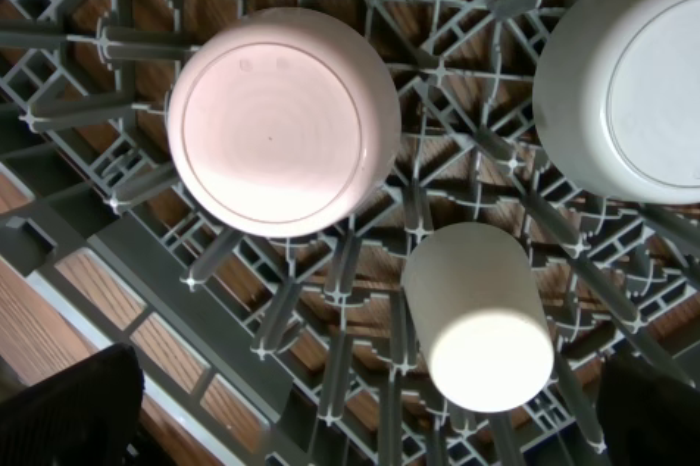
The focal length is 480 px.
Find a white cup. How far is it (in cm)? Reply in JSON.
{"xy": [469, 288], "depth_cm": 22.4}
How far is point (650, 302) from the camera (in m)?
0.316
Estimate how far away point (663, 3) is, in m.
0.192
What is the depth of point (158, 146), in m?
0.312
